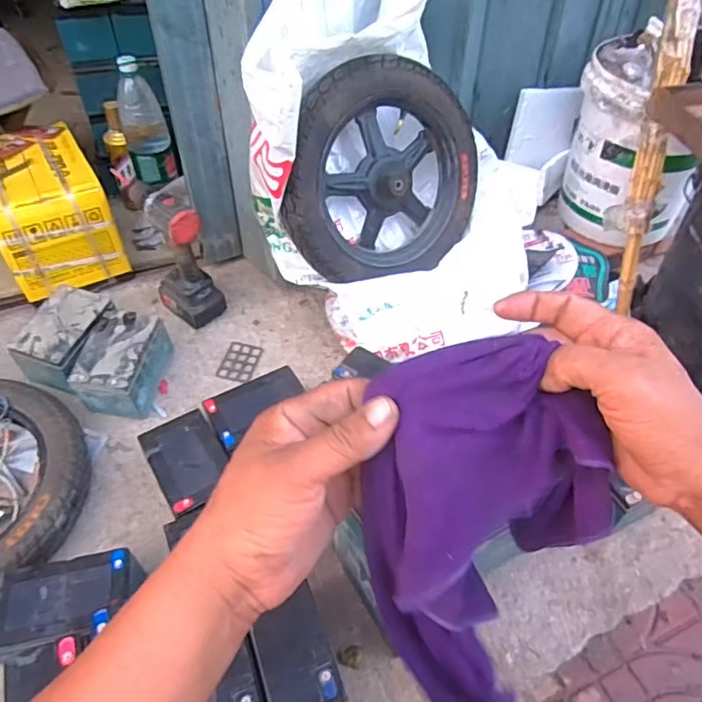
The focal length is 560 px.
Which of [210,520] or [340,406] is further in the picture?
[340,406]

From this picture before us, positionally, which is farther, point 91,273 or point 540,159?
point 540,159

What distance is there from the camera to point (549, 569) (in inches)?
31.39

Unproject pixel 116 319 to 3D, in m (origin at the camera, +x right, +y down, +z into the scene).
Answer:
(-0.389, -0.052, 0.947)

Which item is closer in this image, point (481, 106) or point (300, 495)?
point (300, 495)

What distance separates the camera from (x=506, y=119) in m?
1.232

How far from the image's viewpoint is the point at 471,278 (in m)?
0.945

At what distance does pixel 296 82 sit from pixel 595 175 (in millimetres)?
724

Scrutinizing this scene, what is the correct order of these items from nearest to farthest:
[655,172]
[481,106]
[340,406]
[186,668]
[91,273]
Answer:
1. [186,668]
2. [340,406]
3. [655,172]
4. [91,273]
5. [481,106]

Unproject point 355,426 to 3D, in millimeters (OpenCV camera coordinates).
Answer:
(3, 40, 293)

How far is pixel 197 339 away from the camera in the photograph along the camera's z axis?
41.80 inches

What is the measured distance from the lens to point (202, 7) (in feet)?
2.908

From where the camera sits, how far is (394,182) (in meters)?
0.908

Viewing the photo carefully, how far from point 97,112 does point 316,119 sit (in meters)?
0.683

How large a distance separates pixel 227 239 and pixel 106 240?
221 mm

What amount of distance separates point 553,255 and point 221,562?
105.6 cm

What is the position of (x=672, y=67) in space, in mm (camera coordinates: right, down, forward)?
(494, -435, 857)

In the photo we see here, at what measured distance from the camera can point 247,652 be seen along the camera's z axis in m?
0.558

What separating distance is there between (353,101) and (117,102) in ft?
1.907

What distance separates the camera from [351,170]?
941 mm

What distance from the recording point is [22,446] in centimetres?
89.4

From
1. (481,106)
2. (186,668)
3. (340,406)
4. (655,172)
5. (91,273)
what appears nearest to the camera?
(186,668)

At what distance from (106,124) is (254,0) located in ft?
1.965
